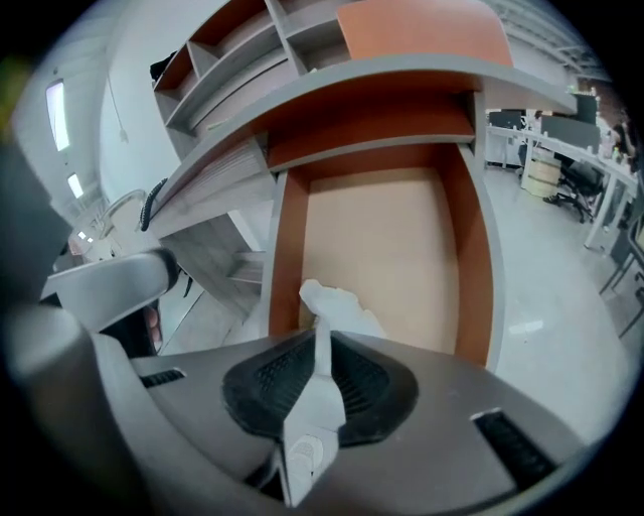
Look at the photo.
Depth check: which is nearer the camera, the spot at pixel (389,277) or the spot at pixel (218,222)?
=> the spot at pixel (389,277)
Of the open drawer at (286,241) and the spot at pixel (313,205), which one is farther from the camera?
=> the spot at pixel (313,205)
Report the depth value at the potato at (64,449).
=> I don't see the potato anywhere in the frame.
